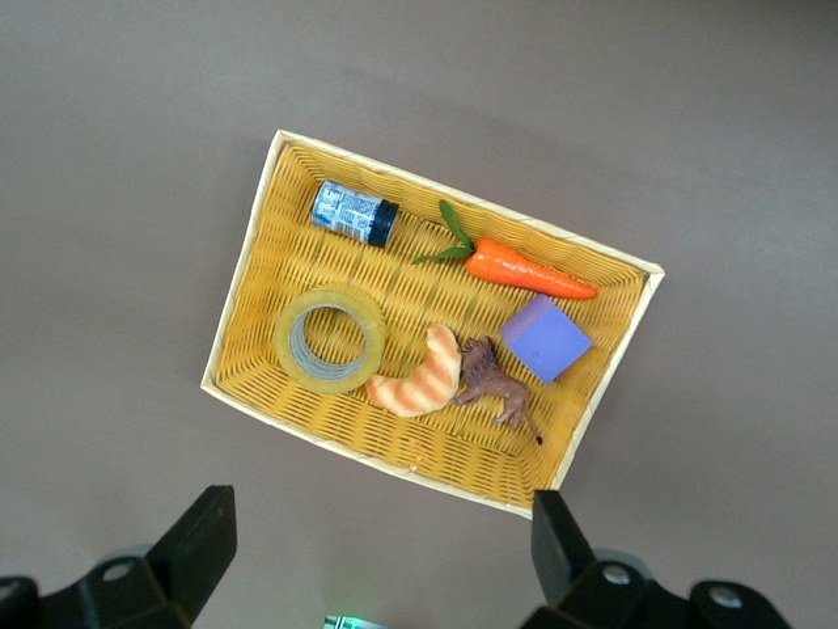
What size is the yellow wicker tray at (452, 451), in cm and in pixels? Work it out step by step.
Actual span ≈ 37.9 cm
Edges: (239, 263), (600, 397)
Span in pixels = √((600 - 239)² + (397 - 263)²) = 385 px
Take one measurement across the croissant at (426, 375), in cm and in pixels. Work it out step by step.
Actual span ≈ 10.2 cm
Edges: (387, 409), (458, 348)
Span in pixels = √((458 - 387)² + (409 - 348)²) = 94 px
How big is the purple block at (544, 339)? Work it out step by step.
Actual span ≈ 7.3 cm
Edges: (519, 313), (569, 364)
Span in pixels = √((569 - 519)² + (364 - 313)²) = 71 px
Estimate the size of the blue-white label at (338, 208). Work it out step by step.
Actual span ≈ 6.1 cm
Edges: (314, 200), (373, 221)
Span in pixels = √((373 - 314)² + (221 - 200)²) = 63 px
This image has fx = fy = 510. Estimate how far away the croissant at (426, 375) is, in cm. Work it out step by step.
Depth = focal length × actual span / span in pixels = 510 × 10.2 / 94 = 55.3 cm
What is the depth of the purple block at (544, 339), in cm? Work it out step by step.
Depth = focal length × actual span / span in pixels = 510 × 7.3 / 71 = 52.4 cm
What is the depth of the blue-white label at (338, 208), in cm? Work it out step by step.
Depth = focal length × actual span / span in pixels = 510 × 6.1 / 63 = 49.4 cm
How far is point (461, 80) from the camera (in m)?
0.51
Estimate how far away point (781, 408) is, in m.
0.56
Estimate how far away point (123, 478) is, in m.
0.61
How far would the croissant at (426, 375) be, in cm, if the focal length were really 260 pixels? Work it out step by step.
Depth = focal length × actual span / span in pixels = 260 × 10.2 / 94 = 28.2 cm
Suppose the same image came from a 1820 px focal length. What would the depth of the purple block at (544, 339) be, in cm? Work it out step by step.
Depth = focal length × actual span / span in pixels = 1820 × 7.3 / 71 = 187.1 cm
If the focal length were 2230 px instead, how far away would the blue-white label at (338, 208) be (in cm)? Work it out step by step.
Depth = focal length × actual span / span in pixels = 2230 × 6.1 / 63 = 215.9 cm
